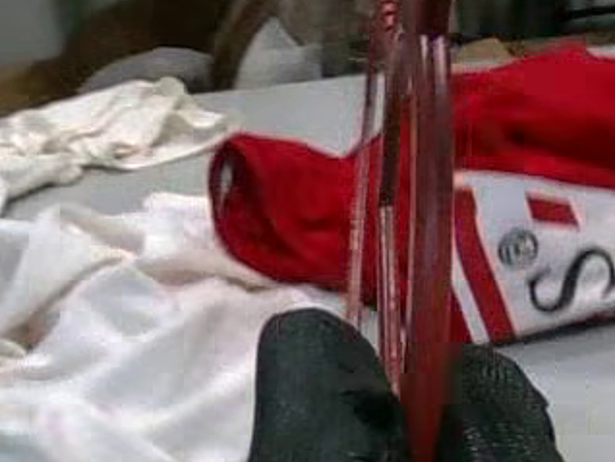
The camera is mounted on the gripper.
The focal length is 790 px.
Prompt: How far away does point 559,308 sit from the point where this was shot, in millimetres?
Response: 302

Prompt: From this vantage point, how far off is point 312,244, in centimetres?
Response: 36.5

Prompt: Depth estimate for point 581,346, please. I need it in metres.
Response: 0.304

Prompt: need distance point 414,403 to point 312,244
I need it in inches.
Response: 11.6

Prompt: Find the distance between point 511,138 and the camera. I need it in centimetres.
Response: 31.9

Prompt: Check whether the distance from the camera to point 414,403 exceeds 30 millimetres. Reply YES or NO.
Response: YES

